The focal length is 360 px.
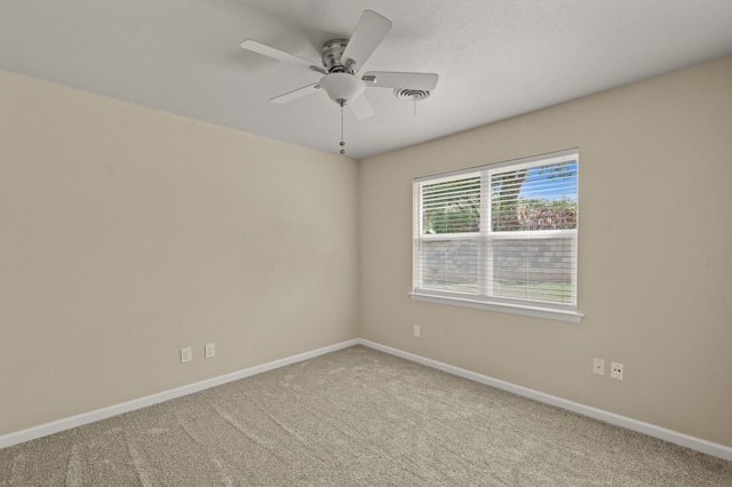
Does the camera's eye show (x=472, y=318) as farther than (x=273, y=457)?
Yes

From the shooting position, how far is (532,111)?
2.96 meters

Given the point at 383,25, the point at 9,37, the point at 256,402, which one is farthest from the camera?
the point at 256,402

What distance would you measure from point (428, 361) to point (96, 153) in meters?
3.43

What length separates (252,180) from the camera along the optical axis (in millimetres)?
3512

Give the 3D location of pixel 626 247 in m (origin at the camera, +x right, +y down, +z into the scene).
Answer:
(1.81, 0.03, 2.50)

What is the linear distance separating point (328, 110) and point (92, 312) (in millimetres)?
2326

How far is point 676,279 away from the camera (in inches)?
90.7

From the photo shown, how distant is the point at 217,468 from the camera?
2.06 meters

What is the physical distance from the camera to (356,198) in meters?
4.51

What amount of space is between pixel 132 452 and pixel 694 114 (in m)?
4.06

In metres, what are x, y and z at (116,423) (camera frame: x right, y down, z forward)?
(-1.78, 1.28, 2.55)

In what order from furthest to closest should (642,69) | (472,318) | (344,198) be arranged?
(344,198), (472,318), (642,69)

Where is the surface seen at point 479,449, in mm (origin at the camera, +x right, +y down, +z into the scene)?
(713, 1294, 2248)

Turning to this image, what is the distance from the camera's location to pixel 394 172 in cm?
411

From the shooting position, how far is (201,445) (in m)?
2.29

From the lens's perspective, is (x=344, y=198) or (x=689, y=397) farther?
(x=344, y=198)

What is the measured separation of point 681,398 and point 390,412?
1.91 meters

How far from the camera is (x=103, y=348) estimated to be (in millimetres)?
2648

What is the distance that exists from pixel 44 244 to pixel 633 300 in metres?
4.03

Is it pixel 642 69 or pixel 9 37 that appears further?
pixel 642 69

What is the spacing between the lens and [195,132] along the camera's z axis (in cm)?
312

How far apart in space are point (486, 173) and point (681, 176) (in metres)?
1.39
